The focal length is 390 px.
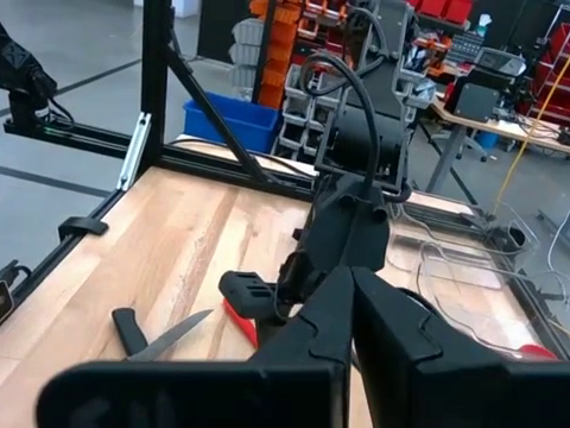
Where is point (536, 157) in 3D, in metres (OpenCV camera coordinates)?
(3.257, -0.732, 4.722)

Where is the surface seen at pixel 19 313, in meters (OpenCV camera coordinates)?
(-0.298, 0.112, 0.450)

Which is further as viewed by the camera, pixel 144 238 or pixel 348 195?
pixel 144 238

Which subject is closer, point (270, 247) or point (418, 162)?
point (270, 247)

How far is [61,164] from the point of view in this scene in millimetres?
2308

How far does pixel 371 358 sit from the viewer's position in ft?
0.270

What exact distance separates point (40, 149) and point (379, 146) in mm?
2608

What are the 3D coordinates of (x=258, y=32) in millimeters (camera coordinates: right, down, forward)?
(-175, -1221, 2600)

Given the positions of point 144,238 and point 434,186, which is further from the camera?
point 434,186

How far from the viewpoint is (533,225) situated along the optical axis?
2.982m

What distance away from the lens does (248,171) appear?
0.783 metres

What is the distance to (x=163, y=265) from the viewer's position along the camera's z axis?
22.02 inches

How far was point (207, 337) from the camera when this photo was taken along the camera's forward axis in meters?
0.471

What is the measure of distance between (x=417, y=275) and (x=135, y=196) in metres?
0.513

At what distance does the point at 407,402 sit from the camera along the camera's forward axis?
0.197 ft

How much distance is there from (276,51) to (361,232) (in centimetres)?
260.3

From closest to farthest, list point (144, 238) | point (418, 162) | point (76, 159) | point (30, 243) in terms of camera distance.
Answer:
point (144, 238) < point (30, 243) < point (76, 159) < point (418, 162)

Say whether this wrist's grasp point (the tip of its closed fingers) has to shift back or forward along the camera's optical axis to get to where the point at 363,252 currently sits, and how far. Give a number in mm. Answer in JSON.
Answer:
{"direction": "forward", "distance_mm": 175}

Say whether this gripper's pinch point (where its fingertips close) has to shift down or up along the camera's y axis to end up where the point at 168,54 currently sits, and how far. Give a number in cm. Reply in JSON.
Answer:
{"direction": "up", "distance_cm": 29.5}

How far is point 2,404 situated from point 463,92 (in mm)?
2331

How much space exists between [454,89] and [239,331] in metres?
2.175

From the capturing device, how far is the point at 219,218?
27.04 inches

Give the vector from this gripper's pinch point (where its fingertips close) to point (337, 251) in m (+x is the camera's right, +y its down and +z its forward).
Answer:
(0.022, 0.009, 0.176)

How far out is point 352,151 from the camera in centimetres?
33.4

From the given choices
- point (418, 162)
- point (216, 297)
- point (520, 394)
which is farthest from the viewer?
point (418, 162)

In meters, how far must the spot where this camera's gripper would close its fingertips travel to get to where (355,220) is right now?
0.176

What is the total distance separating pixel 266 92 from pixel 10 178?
163.6 centimetres
